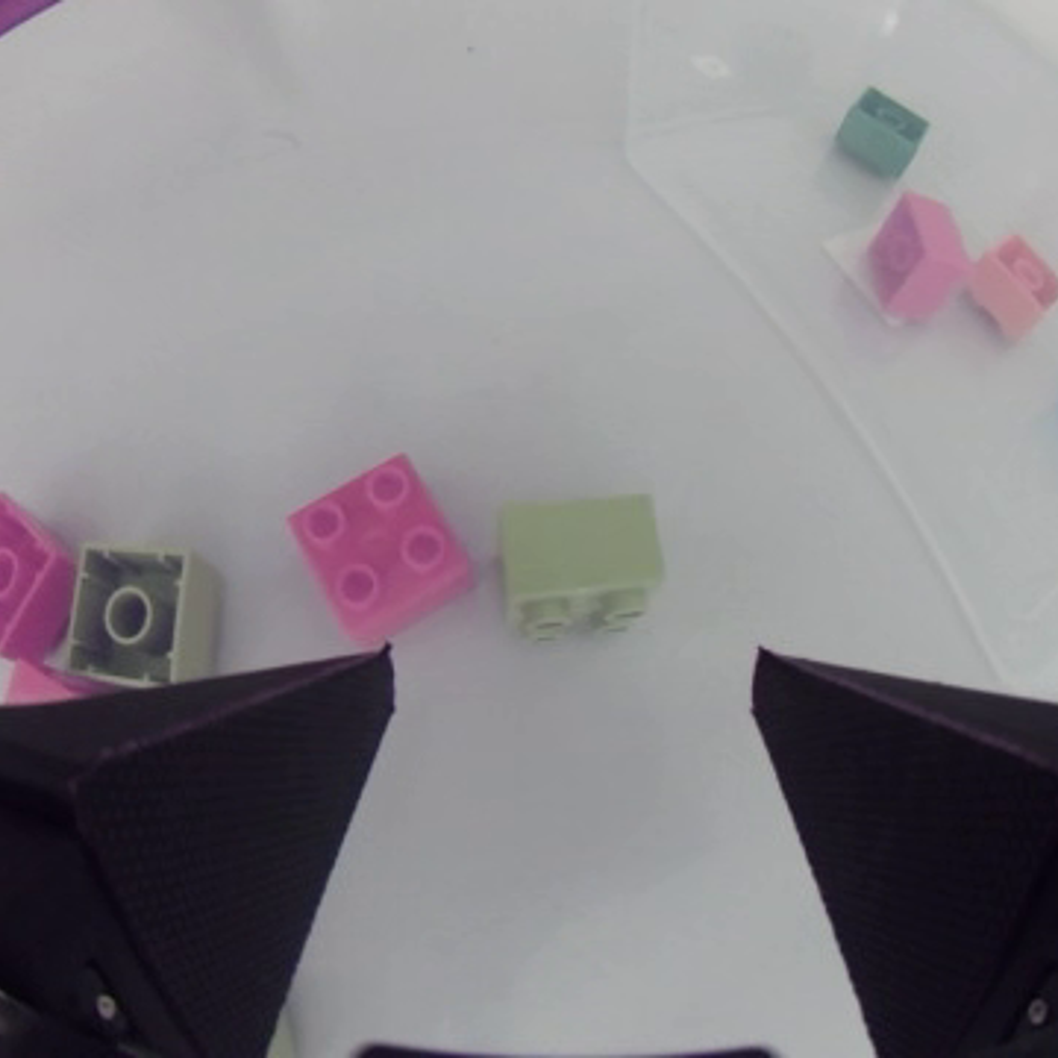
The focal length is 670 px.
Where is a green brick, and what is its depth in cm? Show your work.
Pixel: (580, 545)
Edge pixels: (503, 575), (661, 561)
Apparent size = sqrt((661 - 503)^2 + (575 - 561)^2) = 159 px
Actual size ≈ 3.1 cm
Distance = focal length * actual size / apparent size = 670 * 3.1 / 159 = 13.1 cm
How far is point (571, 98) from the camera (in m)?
0.233
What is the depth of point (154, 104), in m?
0.216
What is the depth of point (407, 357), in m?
0.178
